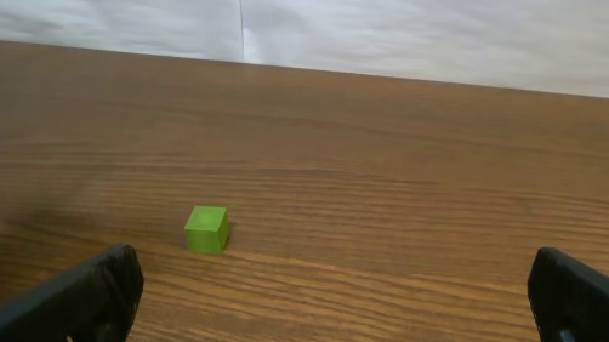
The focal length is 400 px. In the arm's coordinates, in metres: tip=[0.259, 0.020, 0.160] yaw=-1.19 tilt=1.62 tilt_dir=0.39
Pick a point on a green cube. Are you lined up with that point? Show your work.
Green cube: pixel (206, 228)
Spot straight below the gripper: below the picture
Offset right in the picture ≈ -0.104 m
Offset up in the picture ≈ 0.152 m
Picture right, in the arm's axes = (cos(yaw), sin(yaw)) = (cos(-1.19), sin(-1.19)) = (0.372, -0.928)
Picture up, in the arm's axes = (-sin(yaw), cos(yaw)) = (0.928, 0.372)
Move = offset right × picture right + offset up × picture up = -0.104 × (0.372, -0.928) + 0.152 × (0.928, 0.372) = (0.102, 0.153) m
Goal = tip + move = (0.259, 0.020) + (0.102, 0.153) = (0.361, 0.173) m
Distance to move = √(0.102² + 0.153²) = 0.184 m
Lined up (within 0.02 m)? 0.184 ≥ 0.02, so no
